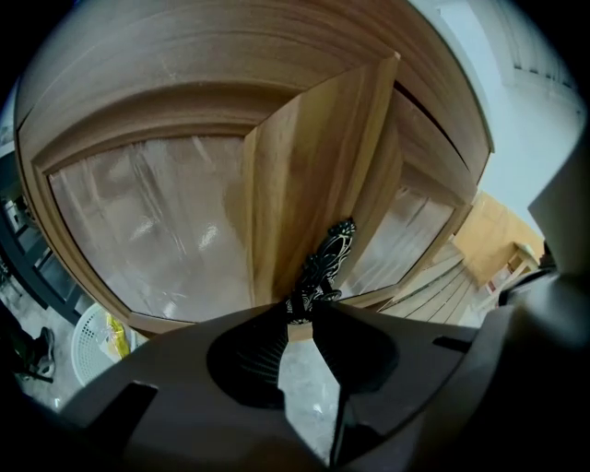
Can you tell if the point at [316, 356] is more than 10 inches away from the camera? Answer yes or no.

Yes.

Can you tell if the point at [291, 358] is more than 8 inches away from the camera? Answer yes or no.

Yes.

